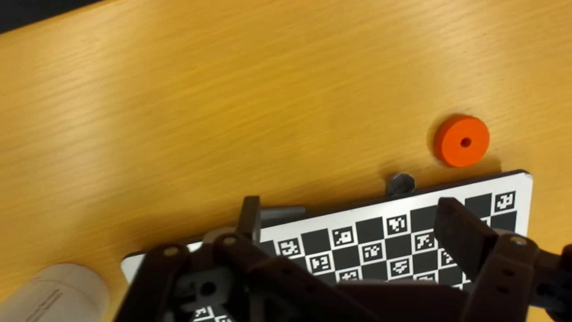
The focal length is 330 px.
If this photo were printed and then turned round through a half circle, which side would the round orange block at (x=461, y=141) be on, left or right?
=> left
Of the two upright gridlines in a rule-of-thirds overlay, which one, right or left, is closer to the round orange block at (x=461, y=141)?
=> right
